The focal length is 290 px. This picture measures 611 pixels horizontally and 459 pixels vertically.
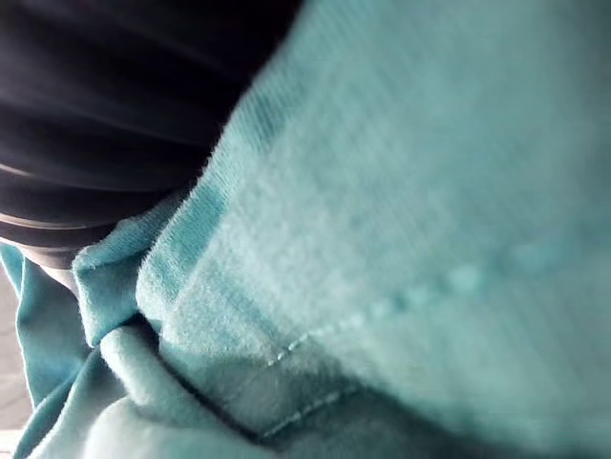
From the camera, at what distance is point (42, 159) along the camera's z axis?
5.9cm

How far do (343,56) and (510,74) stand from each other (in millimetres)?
30

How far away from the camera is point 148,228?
0.240 feet

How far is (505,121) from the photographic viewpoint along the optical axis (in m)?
0.036

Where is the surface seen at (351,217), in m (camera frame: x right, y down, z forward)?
(0.013, -0.005, 0.066)

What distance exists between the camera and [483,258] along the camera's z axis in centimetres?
3.9

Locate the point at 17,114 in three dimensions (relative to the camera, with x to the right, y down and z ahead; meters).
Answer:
(-0.049, -0.022, 0.050)

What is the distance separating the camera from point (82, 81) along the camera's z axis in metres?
0.043

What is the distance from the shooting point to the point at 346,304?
0.071 metres

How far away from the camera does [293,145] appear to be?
72mm

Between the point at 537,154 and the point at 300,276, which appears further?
the point at 300,276

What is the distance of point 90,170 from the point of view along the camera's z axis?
60 millimetres

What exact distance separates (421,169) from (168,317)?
0.066 meters

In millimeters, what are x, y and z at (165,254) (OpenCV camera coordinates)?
(-31, 3, 68)

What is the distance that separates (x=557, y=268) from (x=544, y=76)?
23mm

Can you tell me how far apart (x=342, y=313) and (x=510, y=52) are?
0.056 metres

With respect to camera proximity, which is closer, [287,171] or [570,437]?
[570,437]

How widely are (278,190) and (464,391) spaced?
0.178 feet

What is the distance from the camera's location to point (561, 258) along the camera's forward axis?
0.035 metres

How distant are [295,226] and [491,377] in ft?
0.157

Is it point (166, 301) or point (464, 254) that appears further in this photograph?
point (166, 301)
